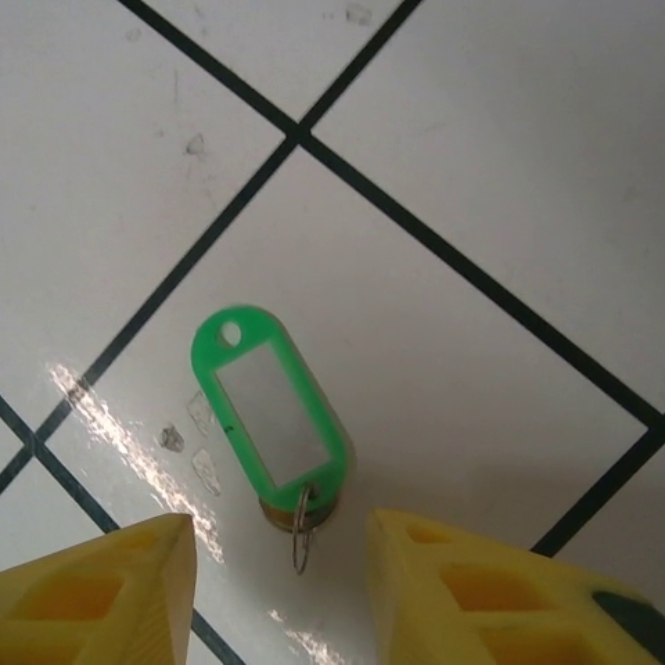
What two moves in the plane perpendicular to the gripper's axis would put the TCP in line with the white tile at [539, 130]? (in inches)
right 2.2 inches / up 2.4 inches

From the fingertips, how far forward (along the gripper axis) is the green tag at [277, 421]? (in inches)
around 1.4 inches

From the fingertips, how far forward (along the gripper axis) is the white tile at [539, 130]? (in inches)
around 2.2 inches

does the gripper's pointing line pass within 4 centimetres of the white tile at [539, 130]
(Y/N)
N

